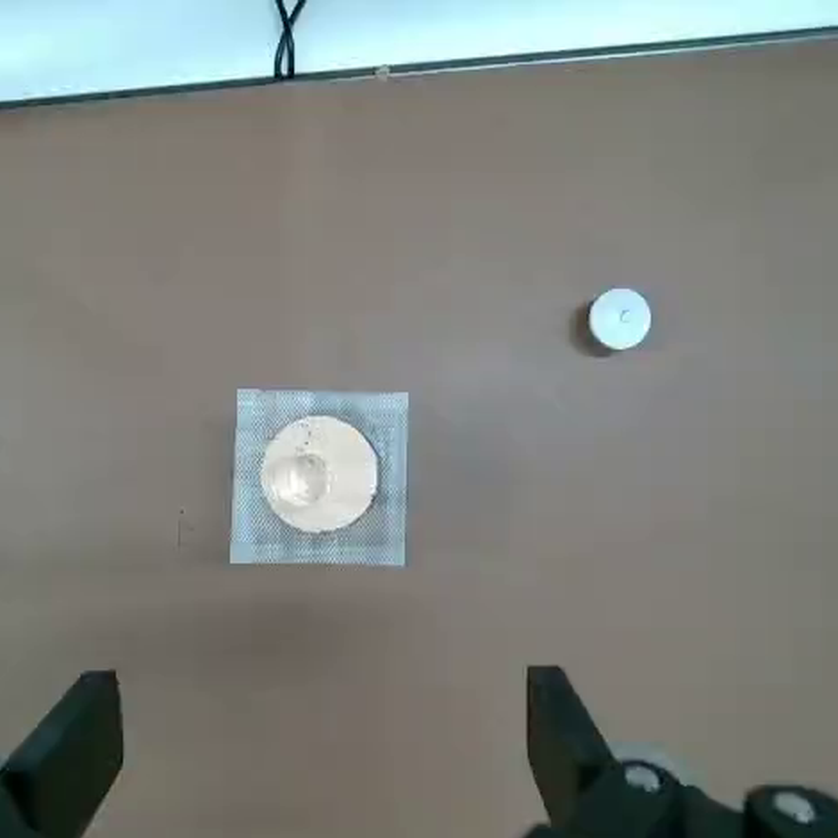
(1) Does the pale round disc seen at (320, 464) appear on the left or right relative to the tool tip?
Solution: left
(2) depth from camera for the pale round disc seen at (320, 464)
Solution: 49.2 centimeters
